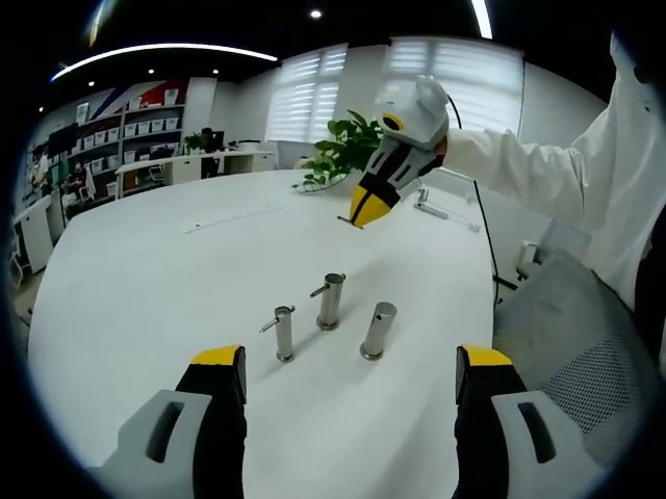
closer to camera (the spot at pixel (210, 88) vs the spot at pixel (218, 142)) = The spot at pixel (218, 142)
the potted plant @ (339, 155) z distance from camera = 0.80 m
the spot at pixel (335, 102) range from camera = 2.59 m
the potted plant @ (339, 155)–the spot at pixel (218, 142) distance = 3.15 m
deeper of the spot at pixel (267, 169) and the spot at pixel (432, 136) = The spot at pixel (267, 169)
